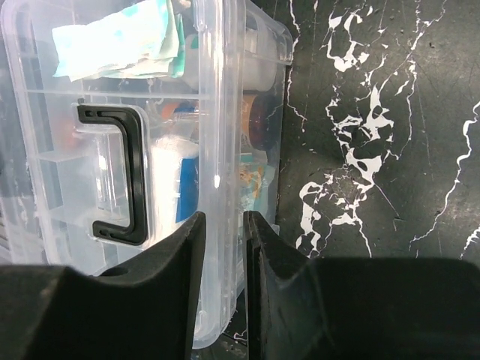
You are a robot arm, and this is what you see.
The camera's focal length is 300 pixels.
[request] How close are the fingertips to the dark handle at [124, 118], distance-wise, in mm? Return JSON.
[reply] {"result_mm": 75}
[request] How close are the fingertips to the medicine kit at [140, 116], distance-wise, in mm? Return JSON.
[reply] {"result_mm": 70}
